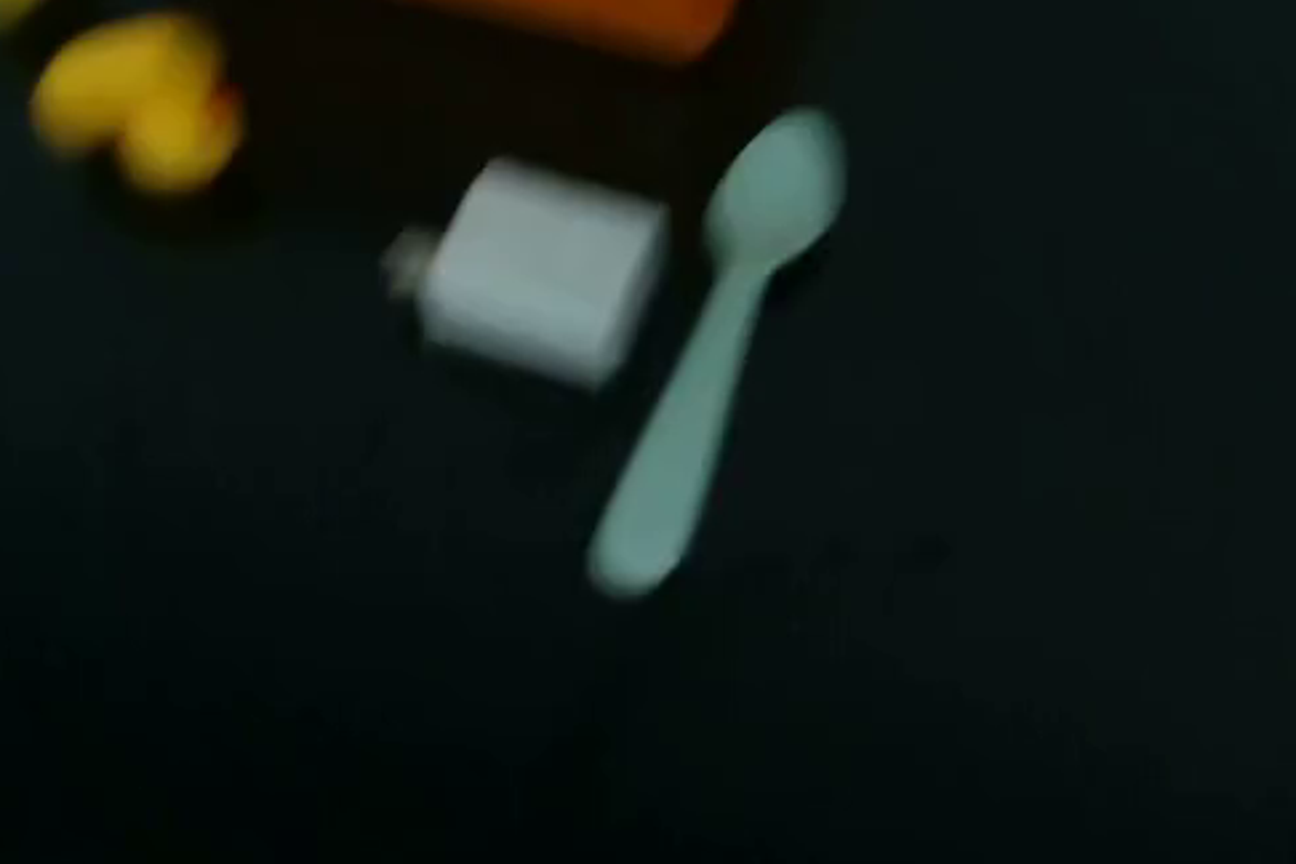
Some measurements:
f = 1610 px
the handle, width
=> Around 20 mm.
From the camera, how far is the spoon?
=> Around 492 mm.
